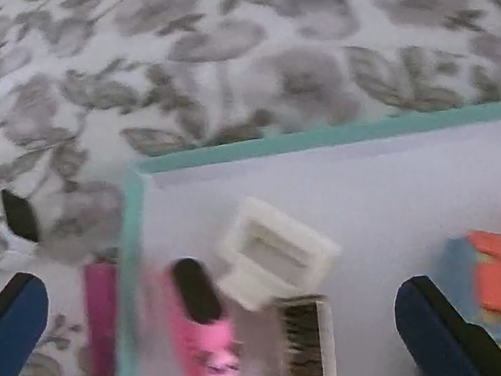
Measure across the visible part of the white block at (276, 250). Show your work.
Actual size ~ 4.6 cm
Edges: (244, 308), (295, 219)
Apparent size = sqrt((295 - 244)**2 + (308 - 219)**2) = 103 px
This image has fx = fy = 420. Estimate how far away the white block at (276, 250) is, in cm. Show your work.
Distance = focal length * actual size / apparent size = 420 * 4.6 / 103 = 18.8 cm
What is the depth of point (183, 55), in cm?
29.6
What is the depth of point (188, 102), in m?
0.273
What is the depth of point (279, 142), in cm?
21.5
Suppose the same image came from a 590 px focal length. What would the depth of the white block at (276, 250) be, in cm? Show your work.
Distance = focal length * actual size / apparent size = 590 * 4.6 / 103 = 26.3 cm
